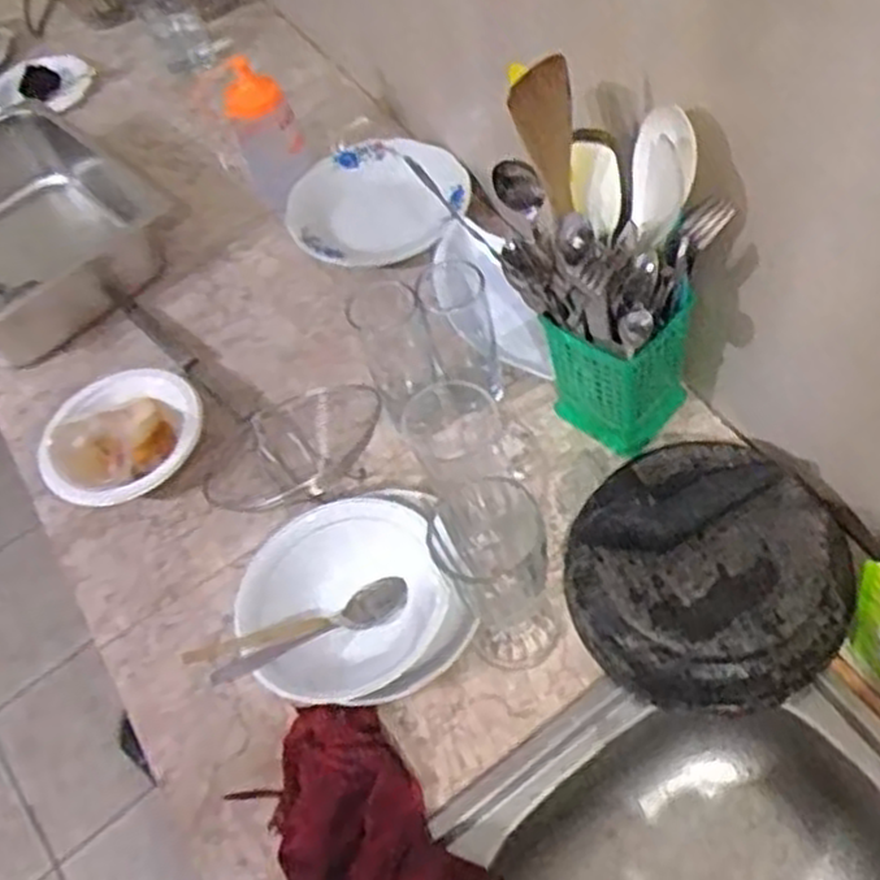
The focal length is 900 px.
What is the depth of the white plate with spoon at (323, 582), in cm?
74.1
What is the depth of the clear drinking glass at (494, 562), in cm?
68.6
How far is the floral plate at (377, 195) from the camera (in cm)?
106.4
